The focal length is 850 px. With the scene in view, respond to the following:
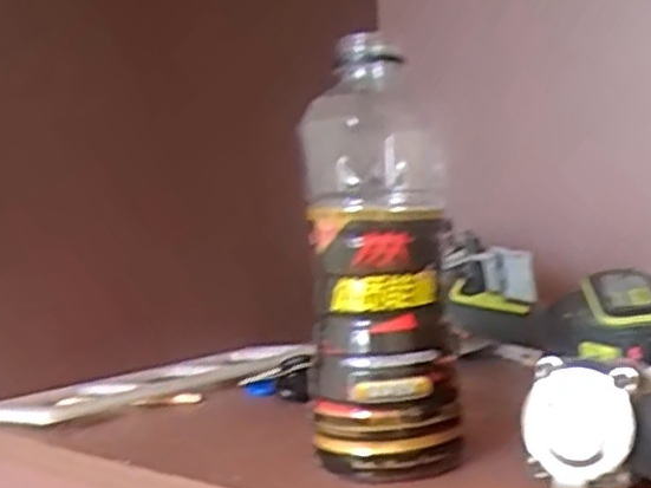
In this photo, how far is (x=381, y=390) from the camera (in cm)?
44.4

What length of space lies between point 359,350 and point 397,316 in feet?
0.090

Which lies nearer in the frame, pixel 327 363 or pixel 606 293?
pixel 327 363

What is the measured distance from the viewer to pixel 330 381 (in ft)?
1.517

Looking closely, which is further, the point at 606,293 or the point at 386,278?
the point at 606,293

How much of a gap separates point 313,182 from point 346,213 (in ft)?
0.100

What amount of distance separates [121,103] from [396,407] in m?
0.304

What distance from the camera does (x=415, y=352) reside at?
446 millimetres

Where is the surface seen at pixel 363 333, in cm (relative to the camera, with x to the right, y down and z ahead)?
(2.0, 4.8, 44.9)

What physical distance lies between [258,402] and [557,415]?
1.069ft

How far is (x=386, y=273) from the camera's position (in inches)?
17.30

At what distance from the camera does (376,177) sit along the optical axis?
452mm

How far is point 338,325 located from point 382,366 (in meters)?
0.033

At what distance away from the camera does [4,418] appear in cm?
62.0

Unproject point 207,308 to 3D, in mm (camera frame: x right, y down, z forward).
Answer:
(-138, 77, 1001)

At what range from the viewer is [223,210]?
33.91 inches

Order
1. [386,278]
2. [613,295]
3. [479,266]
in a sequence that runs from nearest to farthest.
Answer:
[386,278], [613,295], [479,266]

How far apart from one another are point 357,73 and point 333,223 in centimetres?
8.3

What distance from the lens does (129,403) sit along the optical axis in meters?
0.655

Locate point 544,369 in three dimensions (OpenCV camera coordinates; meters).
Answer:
(0.105, 0.060, 0.398)

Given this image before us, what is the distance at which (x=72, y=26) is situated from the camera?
1.412 ft

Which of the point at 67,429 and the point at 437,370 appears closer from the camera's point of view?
the point at 437,370

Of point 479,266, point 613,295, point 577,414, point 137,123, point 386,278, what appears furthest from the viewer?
point 479,266
